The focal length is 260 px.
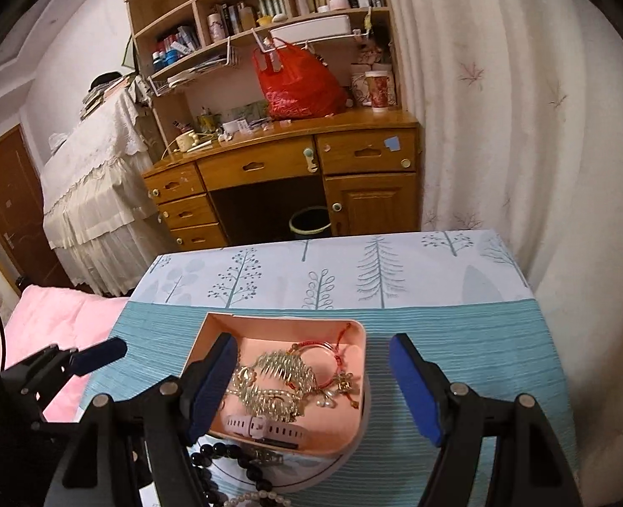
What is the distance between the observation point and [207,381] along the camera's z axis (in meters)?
0.076

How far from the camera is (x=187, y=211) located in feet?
3.584

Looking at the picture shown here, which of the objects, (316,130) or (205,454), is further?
(316,130)

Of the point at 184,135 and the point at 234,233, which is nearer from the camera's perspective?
the point at 184,135

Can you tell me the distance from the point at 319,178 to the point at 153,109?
963 millimetres

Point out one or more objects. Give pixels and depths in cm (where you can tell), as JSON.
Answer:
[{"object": "red bag", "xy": [296, 80], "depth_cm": 78.3}, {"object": "wooden desk", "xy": [270, 164], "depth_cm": 89.3}, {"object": "pale watch strap", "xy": [270, 431], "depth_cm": 15.7}, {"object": "counter", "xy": [459, 328], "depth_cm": 24.5}, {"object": "red cord bracelet", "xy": [339, 363]}, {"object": "pink tray", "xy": [357, 424], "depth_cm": 15.7}]

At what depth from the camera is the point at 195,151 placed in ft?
3.161

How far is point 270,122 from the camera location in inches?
40.55

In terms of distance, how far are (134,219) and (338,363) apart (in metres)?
1.266

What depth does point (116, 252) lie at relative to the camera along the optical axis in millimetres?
1220

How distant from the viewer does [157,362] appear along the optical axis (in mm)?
283

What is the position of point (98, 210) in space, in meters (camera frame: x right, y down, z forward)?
(-1.162, -0.254, 1.032)

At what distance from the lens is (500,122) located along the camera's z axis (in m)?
0.314

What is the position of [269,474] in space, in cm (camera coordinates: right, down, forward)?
(-3.9, 19.9, 16.7)

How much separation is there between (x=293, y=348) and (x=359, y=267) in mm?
148

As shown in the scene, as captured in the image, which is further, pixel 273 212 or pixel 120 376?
pixel 273 212

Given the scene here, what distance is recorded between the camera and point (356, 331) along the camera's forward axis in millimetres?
236

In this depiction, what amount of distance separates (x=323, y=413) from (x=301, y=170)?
81.9 centimetres
